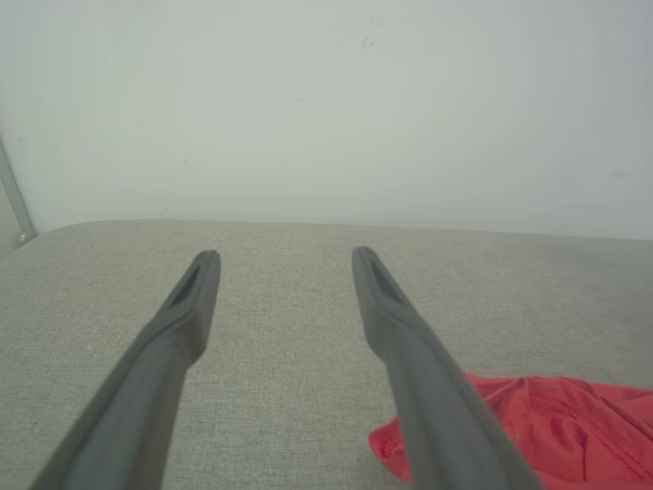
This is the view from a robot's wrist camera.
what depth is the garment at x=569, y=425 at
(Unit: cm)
Looking through the camera, the garment at x=569, y=425 is about 17.9 cm away.
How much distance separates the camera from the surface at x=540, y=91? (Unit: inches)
The surface at x=540, y=91 sits 23.2 in from the camera.
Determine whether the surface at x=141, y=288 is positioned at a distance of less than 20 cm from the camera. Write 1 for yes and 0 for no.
0
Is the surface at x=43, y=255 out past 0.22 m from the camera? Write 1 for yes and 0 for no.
1
